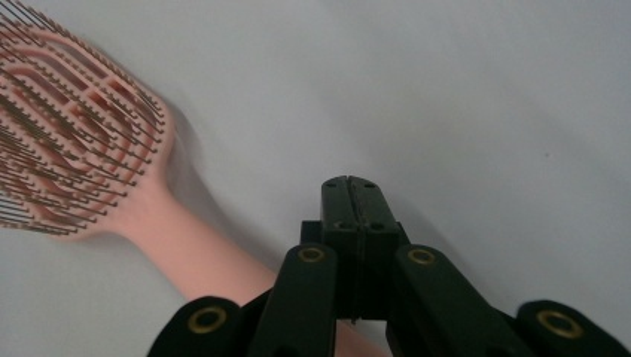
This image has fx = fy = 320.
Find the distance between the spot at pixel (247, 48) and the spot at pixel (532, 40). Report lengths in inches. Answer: 5.1 in
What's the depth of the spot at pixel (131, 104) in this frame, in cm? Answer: 14.2 cm
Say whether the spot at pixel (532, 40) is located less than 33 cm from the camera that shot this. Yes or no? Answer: yes
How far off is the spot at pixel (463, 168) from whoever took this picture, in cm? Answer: 12.9 cm
